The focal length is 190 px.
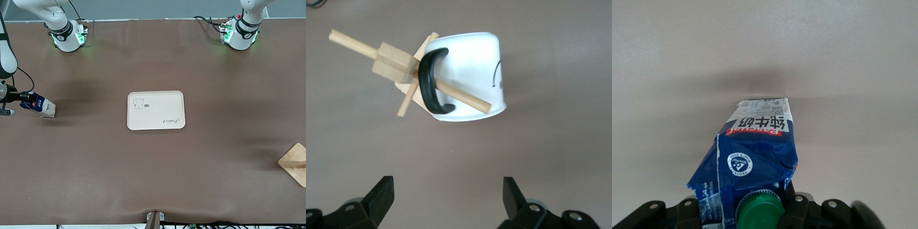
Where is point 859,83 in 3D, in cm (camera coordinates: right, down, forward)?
(14.0, -4.8, 27.7)

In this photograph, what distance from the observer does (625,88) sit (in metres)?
0.305

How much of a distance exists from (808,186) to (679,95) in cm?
28.4

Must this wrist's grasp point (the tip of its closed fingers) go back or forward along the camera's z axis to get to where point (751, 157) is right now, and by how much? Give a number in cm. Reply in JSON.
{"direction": "back", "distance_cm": 3.6}

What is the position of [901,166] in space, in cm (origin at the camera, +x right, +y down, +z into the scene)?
(23.7, 9.0, 32.1)

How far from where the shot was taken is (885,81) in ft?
0.897

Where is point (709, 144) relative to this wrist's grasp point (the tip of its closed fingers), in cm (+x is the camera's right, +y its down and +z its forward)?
(-9.1, -0.8, 16.7)

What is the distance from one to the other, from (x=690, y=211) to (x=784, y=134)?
89 mm

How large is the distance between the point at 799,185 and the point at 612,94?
1.204ft

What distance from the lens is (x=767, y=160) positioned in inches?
5.00

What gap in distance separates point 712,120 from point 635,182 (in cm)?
22.5

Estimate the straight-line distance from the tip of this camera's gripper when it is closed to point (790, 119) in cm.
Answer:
7.6

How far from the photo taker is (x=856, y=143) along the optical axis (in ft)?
1.022

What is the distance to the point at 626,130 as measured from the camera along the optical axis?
0.332 m

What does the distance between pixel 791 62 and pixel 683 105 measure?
0.191 m

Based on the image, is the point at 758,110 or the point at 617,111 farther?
the point at 617,111

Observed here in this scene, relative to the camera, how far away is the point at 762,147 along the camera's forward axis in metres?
0.137

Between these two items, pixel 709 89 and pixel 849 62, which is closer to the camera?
pixel 849 62

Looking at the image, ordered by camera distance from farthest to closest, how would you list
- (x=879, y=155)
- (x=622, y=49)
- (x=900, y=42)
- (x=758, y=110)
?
(x=879, y=155) > (x=622, y=49) > (x=900, y=42) > (x=758, y=110)

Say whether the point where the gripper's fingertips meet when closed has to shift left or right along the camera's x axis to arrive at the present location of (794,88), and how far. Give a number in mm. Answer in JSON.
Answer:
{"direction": "right", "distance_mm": 55}

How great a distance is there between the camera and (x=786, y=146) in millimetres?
138

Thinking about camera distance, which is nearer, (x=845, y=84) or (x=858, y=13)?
(x=858, y=13)

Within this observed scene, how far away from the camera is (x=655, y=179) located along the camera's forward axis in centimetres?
36.8

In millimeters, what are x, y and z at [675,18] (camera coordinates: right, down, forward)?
(-129, -139, 262)

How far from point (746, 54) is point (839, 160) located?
237 mm

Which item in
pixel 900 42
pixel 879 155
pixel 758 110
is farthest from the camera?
pixel 879 155

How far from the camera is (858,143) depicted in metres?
0.311
